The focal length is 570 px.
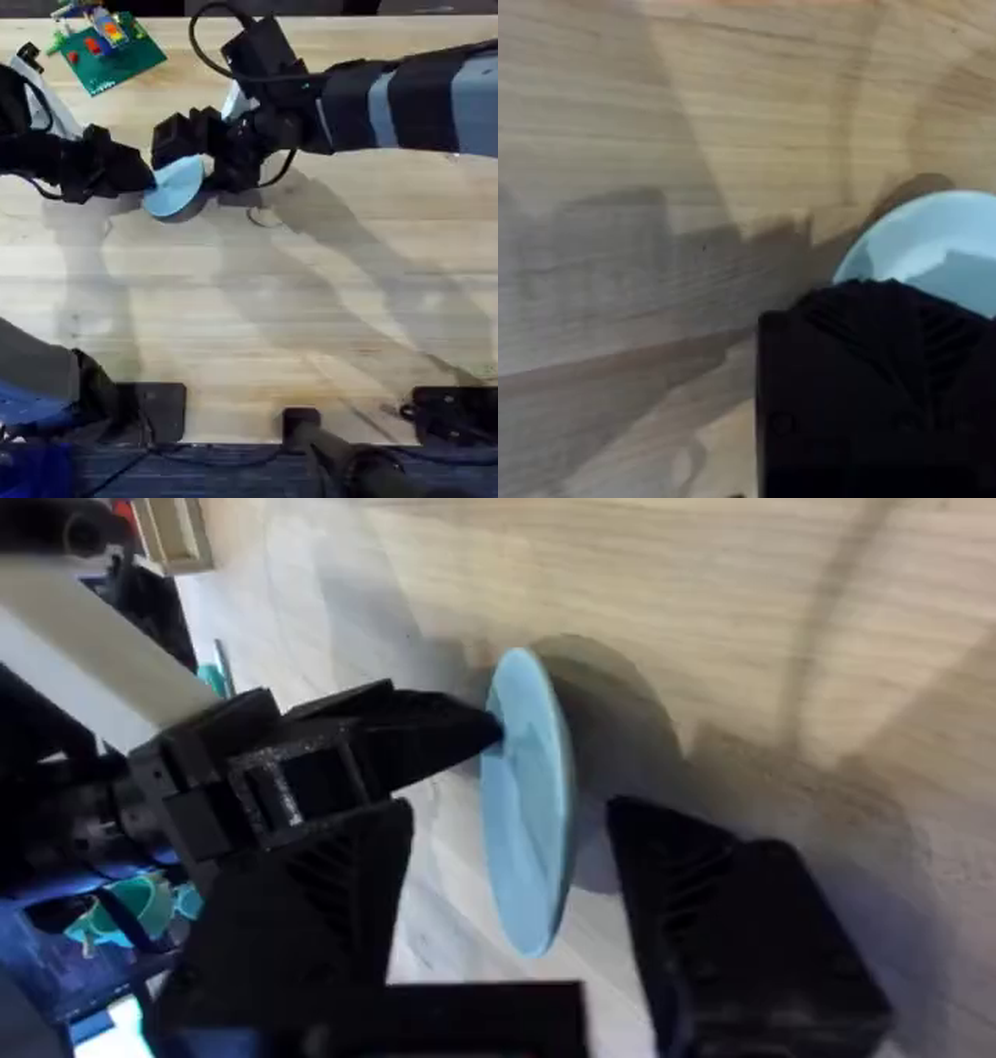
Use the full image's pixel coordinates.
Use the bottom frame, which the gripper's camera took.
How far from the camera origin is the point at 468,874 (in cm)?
33.1

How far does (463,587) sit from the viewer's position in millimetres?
244

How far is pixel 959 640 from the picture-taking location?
0.120m

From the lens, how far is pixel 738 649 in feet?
0.520

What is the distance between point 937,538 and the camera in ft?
0.384

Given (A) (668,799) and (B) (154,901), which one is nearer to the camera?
(A) (668,799)

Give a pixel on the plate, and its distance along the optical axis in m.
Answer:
[530,823], 0.227 m

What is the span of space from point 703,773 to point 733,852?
0.044 metres

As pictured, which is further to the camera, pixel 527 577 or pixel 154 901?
pixel 154 901

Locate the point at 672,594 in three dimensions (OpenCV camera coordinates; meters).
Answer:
(0.049, -0.052, 0.169)

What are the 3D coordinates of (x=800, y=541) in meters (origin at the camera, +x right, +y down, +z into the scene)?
(0.071, -0.055, 0.138)

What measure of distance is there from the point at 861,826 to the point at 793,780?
0.067 ft

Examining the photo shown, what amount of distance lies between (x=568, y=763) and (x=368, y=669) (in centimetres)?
21.2

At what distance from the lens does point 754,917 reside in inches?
4.76

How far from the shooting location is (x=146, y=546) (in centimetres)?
49.0

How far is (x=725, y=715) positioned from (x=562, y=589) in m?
0.073

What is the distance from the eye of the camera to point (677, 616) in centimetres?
17.0

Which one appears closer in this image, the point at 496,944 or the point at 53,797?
the point at 53,797
